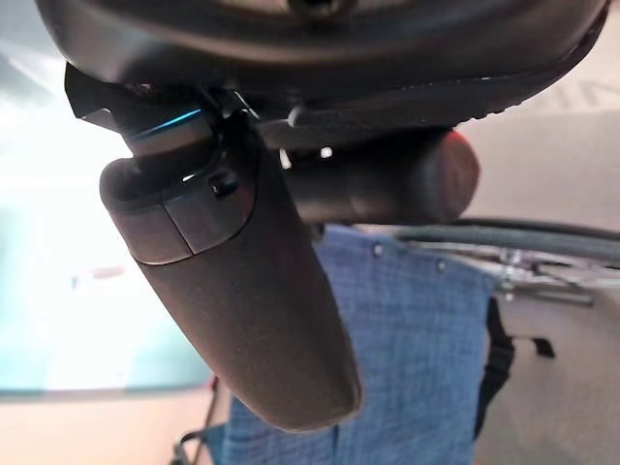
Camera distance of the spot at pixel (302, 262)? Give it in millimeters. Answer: 68
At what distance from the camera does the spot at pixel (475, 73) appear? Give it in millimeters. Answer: 49
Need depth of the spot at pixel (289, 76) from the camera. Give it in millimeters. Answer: 45
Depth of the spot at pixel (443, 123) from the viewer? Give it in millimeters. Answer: 65
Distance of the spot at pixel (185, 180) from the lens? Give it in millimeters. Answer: 53
